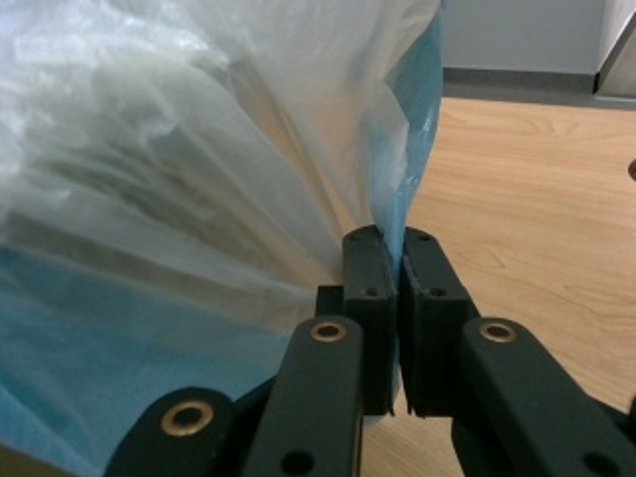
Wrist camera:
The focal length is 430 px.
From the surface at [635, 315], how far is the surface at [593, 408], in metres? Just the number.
0.220

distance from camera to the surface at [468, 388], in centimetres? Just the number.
6.6

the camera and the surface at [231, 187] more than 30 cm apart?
no

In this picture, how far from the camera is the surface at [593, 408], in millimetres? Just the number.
51

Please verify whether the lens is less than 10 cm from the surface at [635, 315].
no

